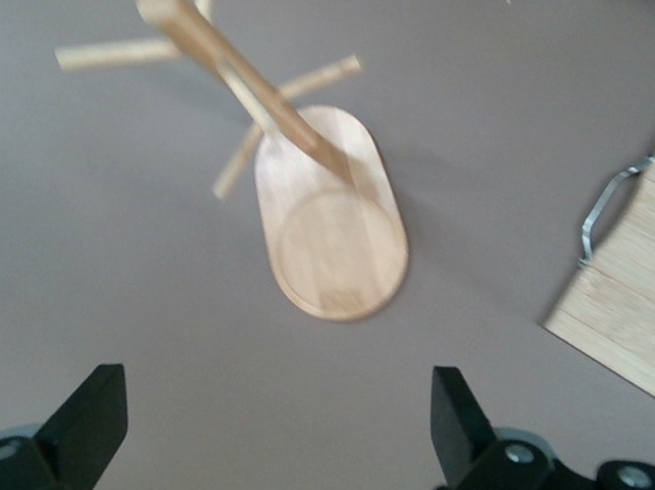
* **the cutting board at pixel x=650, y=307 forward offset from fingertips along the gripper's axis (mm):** 259
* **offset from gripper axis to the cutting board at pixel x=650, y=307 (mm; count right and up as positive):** [291, -50]
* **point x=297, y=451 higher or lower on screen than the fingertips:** lower
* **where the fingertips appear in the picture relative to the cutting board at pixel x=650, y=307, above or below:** below
